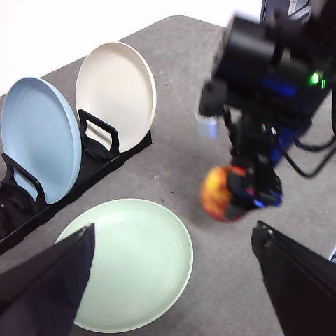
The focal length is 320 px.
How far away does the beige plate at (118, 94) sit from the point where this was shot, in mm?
The beige plate at (118, 94) sits 606 millimeters from the camera.

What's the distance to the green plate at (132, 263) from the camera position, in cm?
From the lens, the green plate at (132, 263) is about 46 centimeters away.

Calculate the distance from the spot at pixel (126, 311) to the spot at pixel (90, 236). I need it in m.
As the crow flies, the spot at pixel (126, 311) to the spot at pixel (90, 236) is 0.32 meters.

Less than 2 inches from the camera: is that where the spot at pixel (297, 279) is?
No.

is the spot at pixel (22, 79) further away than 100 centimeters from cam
No.

